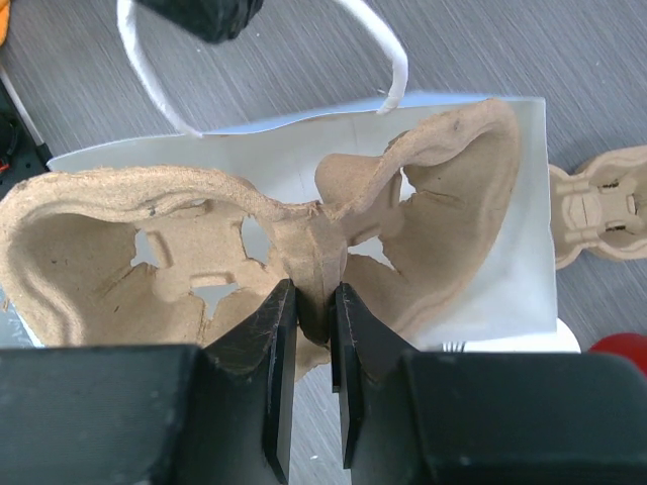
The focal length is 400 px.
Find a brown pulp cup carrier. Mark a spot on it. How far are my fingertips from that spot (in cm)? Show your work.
Where the fingertips would meet: pixel (317, 289), depth ≈ 14.9 cm
Brown pulp cup carrier: pixel (71, 226), depth ≈ 13.4 cm
Forward = object depth - fingertip depth = 13.4 - 14.9 = -1.5 cm
Right of the fingertips ≈ -8.4 cm
Down from the fingertips ≈ -2.3 cm
Distance = √(forward² + right² + down²) = √((-1.5)² + (-8.4)² + (-2.3)²) = 8.8 cm
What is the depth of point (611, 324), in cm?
42.7
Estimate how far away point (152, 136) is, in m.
0.450
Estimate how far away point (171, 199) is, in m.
0.118
